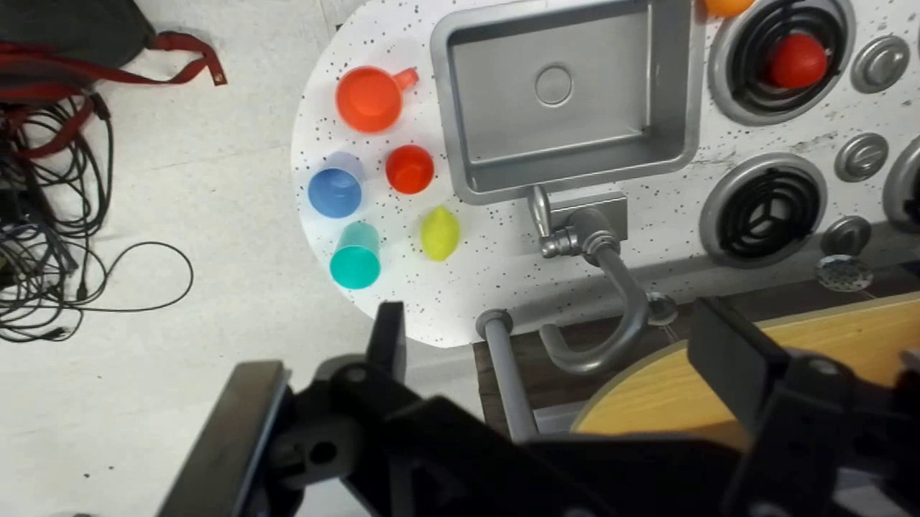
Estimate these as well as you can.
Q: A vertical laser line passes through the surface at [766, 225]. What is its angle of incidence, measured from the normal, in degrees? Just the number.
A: 4
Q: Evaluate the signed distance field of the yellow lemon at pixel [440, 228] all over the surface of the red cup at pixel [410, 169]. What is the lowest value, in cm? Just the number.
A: 2.7
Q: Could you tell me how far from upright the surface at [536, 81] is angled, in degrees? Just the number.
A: 87
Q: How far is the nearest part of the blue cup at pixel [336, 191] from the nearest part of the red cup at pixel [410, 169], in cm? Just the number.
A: 2.2
